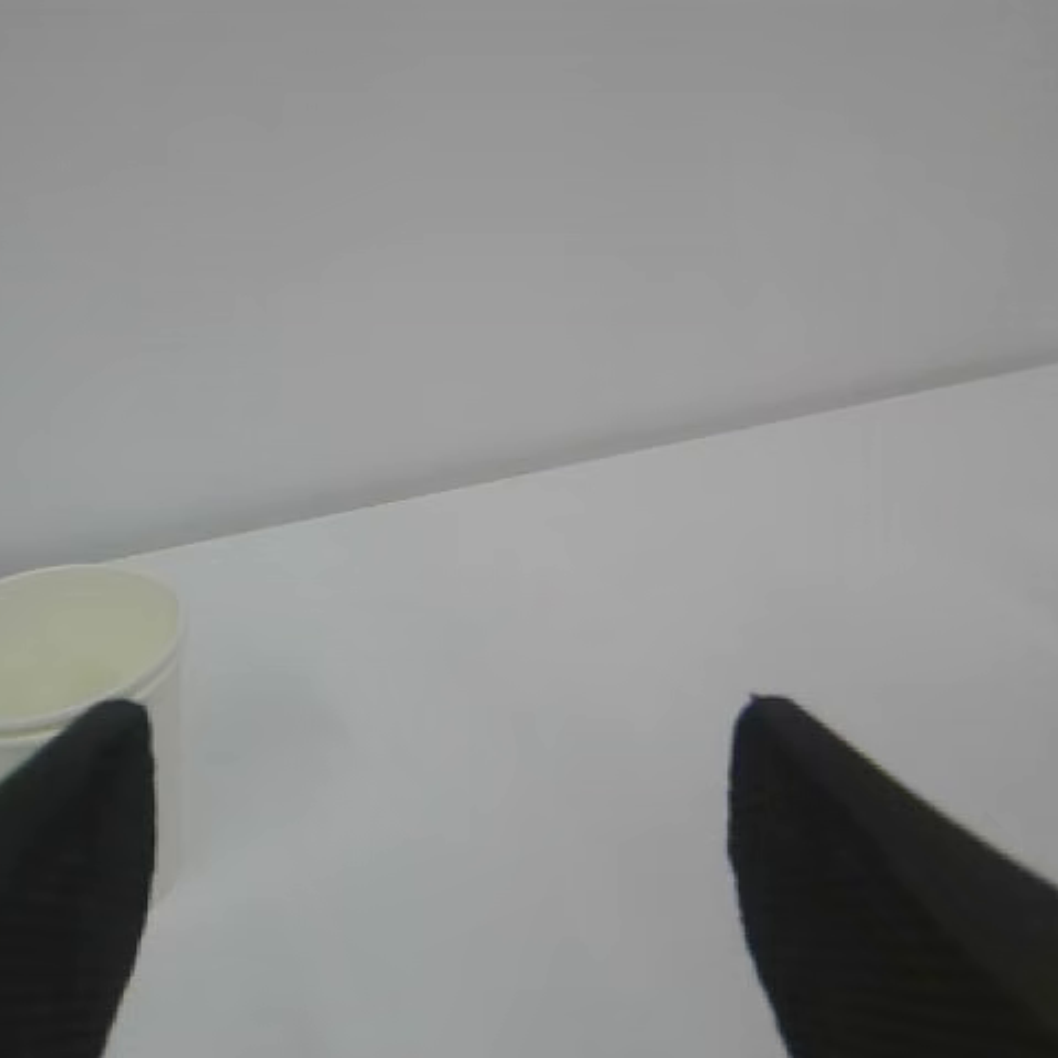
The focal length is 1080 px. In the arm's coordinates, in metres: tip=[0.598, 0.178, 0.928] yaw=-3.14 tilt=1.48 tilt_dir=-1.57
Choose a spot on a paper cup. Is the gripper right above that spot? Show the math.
Paper cup: pixel (45, 657)
Going straight down, the gripper lands: below the picture
Gap right in the picture ~ -0.109 m
Gap up in the picture ~ 0.161 m
Picture right, in the arm's axes = (cos(yaw), sin(yaw)) = (cos(-3.14), sin(-3.14)) = (-1.000, -0.002)
Picture up, in the arm's axes = (-sin(yaw), cos(yaw)) = (0.002, -1.000)
Move = gap right * picture right + gap up * picture up = -0.109 * (-1.000, -0.002) + 0.161 * (0.002, -1.000) = (0.109, -0.161) m
Target = tip + move = (0.598, 0.178) + (0.109, -0.161) = (0.707, 0.017) m
Distance to move = sqrt(0.109**2 + (-0.161)**2) = 0.194 m
Lined up (within 0.02 m)? 0.194 >= 0.02, so no
